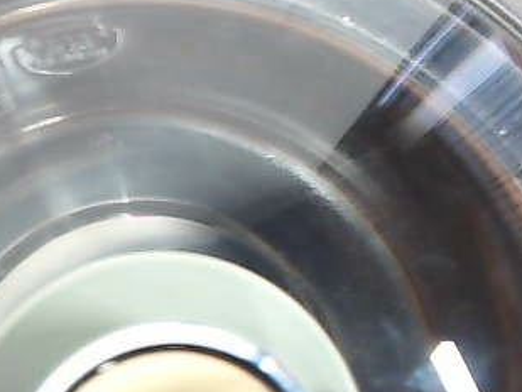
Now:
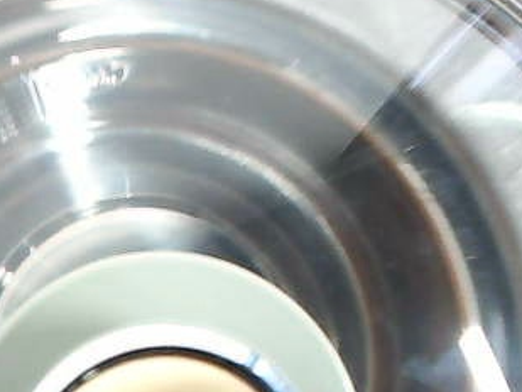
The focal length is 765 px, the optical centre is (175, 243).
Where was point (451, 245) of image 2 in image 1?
out of view
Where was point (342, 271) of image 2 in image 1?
[398, 299]
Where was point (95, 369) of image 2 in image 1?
moved
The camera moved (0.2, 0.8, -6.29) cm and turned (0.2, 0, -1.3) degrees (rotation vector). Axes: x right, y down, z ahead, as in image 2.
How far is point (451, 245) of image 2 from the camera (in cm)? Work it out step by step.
Match in image 1: out of view, so can't triangulate
Estimated depth ≈ 23.7 cm
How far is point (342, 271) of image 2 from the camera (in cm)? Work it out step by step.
Match in image 1: (398, 299)
Lens distortion: small
Without the rotation = (398, 299) rotated by (-0.2, 0, 1.3) degrees = (397, 307)
Parallax in x = 397 - 342 = 55 px
Pixels from centre = 397 - 175 = 222 px
Depth = (focal length · move right - pixels from centre · move ahead) / parallax = (765 · 0.2 - 222 · (-6.29)) / 55 = (153 - (-1396.38)) / 55 = 1549.38 / 55 = 28.2 cm
